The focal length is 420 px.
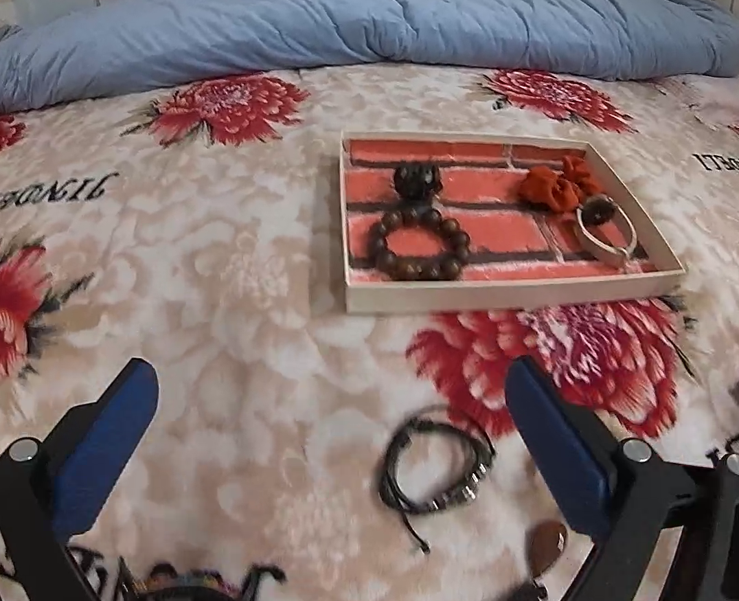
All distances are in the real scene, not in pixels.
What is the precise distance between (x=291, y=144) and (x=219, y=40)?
0.330 meters

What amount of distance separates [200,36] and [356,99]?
0.329 metres

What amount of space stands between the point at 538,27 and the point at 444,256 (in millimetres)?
660

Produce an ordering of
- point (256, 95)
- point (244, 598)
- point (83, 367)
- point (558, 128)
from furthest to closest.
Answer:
1. point (256, 95)
2. point (558, 128)
3. point (83, 367)
4. point (244, 598)

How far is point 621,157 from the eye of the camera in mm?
503

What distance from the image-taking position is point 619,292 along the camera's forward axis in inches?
13.34

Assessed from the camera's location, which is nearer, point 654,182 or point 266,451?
point 266,451

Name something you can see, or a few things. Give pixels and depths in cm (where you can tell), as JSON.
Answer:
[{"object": "rolled blue quilt", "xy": [364, 33], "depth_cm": 65.9}, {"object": "shallow tray", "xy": [508, 294], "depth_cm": 32.4}, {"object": "orange scrunchie", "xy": [560, 184], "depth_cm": 40.8}, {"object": "white-strap watch", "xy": [608, 235], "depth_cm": 40.7}, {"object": "black cord bracelet", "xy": [436, 469]}, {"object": "brown pendant", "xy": [547, 548], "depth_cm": 21.2}]

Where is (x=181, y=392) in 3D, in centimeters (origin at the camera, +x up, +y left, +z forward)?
(-6.9, 13.1, 27.6)

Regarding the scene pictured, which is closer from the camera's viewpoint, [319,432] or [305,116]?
[319,432]

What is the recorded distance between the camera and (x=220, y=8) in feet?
2.063

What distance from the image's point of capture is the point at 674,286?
0.344m

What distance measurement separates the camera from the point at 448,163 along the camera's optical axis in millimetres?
480

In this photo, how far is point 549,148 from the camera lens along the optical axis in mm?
487

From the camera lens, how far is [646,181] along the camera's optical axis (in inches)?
18.41

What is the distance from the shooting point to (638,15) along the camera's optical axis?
26.48 inches

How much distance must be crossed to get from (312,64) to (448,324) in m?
0.603

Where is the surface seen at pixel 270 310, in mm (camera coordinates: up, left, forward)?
(-8, 77, 328)
